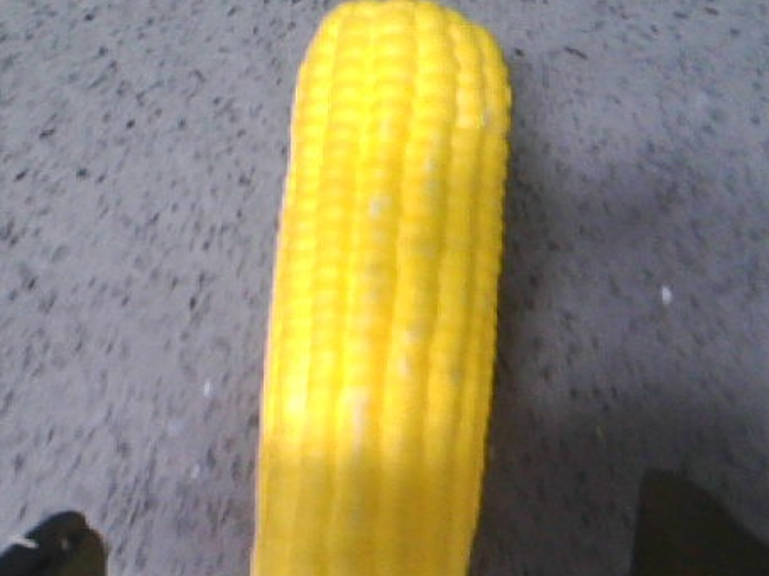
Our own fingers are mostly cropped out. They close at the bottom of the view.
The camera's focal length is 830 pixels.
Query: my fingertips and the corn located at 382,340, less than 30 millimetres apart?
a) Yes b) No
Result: b) No
